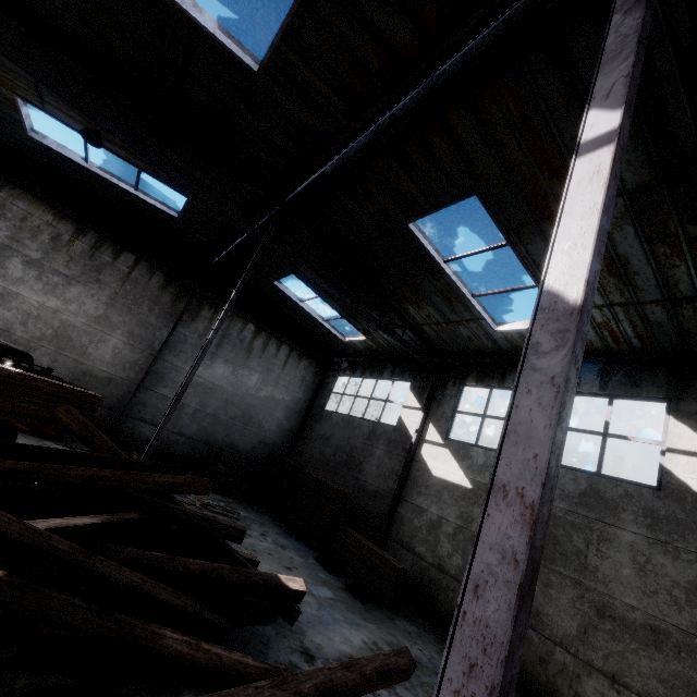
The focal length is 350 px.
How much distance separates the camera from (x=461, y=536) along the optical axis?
32.2ft

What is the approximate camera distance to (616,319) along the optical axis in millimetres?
7945

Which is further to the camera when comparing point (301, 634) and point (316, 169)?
point (316, 169)

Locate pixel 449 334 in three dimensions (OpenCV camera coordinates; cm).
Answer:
(345, -47, 1195)

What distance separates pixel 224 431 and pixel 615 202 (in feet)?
53.3

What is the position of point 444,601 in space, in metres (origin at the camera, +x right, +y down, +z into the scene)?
(2.58, 6.77, 9.32)

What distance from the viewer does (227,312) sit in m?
8.63

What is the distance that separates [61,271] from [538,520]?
17.0 metres

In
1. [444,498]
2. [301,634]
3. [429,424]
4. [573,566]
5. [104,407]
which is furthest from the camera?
[104,407]

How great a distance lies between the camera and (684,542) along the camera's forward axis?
6.65 meters

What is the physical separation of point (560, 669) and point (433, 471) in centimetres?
528

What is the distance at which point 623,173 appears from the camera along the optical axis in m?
5.39

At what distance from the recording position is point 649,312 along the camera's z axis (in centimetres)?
736

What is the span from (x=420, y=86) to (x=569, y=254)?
16.8 ft

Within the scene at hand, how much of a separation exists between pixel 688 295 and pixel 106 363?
17.8 metres

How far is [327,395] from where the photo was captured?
18609 mm

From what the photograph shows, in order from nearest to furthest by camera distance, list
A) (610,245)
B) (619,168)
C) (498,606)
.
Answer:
(498,606) → (619,168) → (610,245)

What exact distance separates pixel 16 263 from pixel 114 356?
448 centimetres

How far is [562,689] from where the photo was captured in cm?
691

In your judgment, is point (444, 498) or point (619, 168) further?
point (444, 498)

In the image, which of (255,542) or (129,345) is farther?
(129,345)

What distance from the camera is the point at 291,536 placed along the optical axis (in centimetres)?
1173

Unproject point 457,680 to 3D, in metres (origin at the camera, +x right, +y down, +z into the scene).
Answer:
(0.45, 1.37, 1.44)
